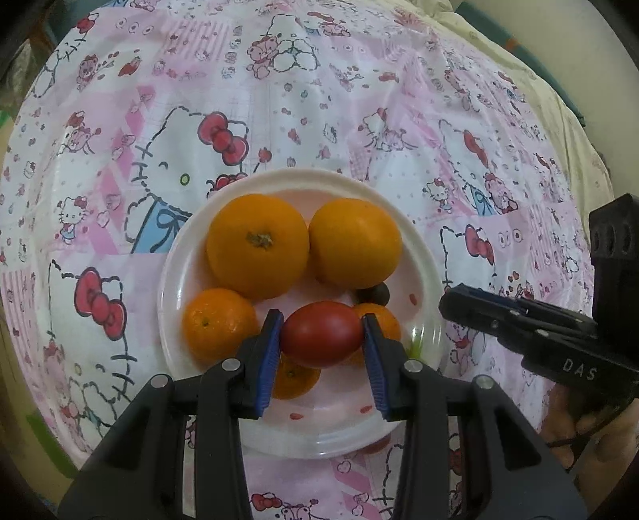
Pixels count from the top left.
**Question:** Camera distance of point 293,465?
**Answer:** Roughly 129 millimeters.

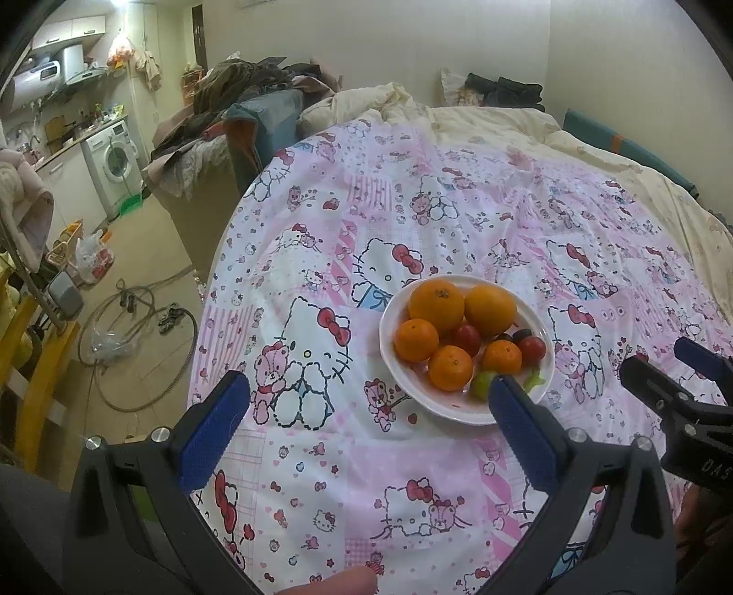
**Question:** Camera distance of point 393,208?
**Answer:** Roughly 475 millimeters.

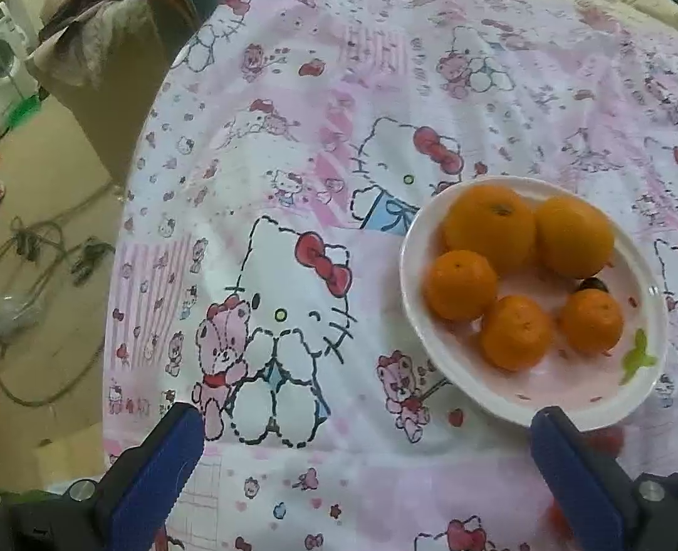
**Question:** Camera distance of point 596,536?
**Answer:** Roughly 54 millimeters.

